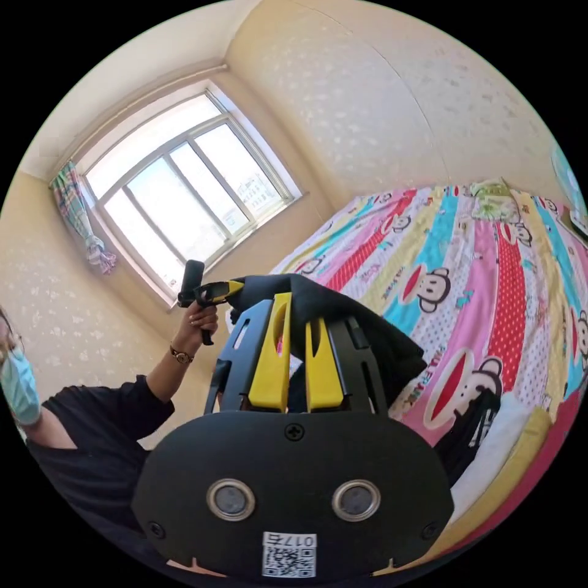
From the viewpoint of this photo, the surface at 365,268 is 0.81 m away.
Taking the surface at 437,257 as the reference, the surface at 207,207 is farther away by 1.05 m.
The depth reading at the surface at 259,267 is 1.85 m.
